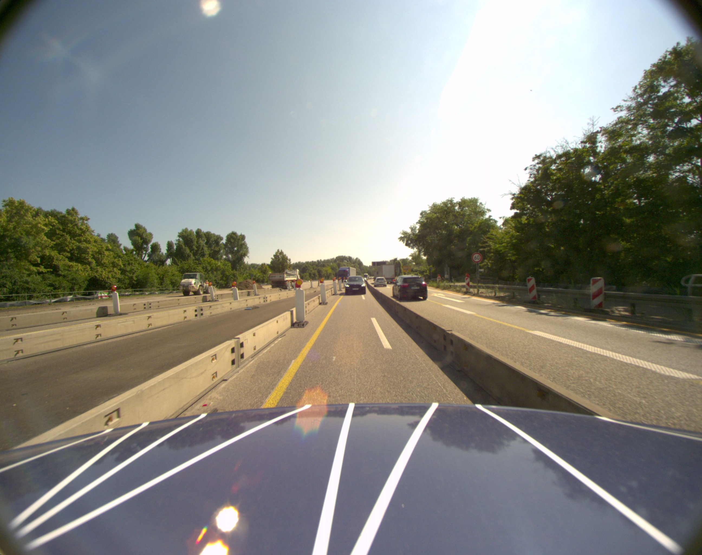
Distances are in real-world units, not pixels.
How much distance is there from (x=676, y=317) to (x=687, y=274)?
425 centimetres

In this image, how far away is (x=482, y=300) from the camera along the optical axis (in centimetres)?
1531

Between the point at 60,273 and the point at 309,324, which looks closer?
the point at 309,324

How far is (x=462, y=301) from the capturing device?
15162 mm

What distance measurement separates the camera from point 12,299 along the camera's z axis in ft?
64.7

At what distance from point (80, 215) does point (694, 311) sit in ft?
153

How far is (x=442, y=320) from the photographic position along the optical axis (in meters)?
9.30

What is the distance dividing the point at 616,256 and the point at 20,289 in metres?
42.3

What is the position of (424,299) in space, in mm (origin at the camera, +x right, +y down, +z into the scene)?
(3949, 1039, 13498)

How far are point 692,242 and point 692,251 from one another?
22.2 inches

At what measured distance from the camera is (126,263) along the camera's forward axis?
115ft

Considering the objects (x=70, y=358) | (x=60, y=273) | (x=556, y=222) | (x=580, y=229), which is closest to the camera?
(x=70, y=358)

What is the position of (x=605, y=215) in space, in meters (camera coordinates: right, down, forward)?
(13.63, -3.46, 13.26)

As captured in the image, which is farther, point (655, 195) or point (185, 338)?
point (655, 195)

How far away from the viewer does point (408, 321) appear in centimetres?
749

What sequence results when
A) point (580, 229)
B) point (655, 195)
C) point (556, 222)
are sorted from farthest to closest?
1. point (556, 222)
2. point (580, 229)
3. point (655, 195)

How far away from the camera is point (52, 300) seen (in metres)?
21.2

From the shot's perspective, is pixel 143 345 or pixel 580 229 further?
pixel 580 229

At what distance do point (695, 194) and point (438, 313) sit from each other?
32.4 ft

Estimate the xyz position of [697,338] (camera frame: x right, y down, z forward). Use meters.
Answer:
(7.87, 1.32, 5.62)

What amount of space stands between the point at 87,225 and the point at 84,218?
0.79 m

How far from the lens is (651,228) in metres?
10.2

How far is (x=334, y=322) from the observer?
9.27 metres
